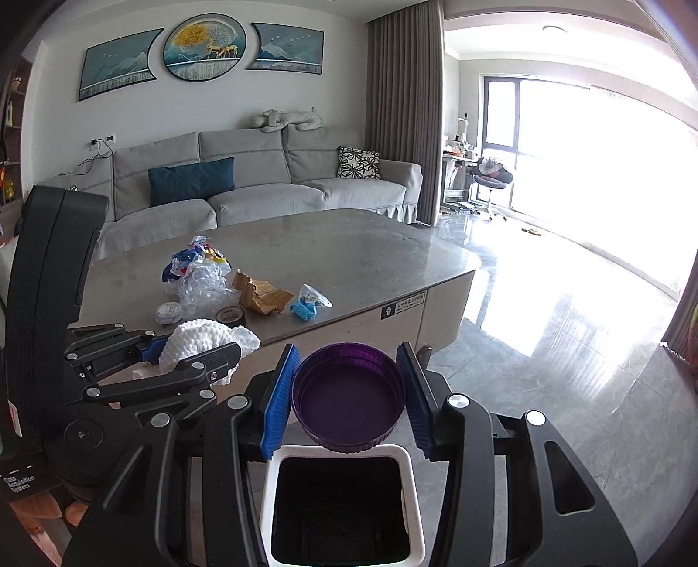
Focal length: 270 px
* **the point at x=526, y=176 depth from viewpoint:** 294.8 cm.
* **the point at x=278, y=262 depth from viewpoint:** 59.1 cm.
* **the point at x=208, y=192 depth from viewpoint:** 157.6 cm.
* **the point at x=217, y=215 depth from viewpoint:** 134.5 cm.
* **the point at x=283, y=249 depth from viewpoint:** 66.4 cm.
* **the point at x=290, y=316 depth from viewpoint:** 41.0 cm.
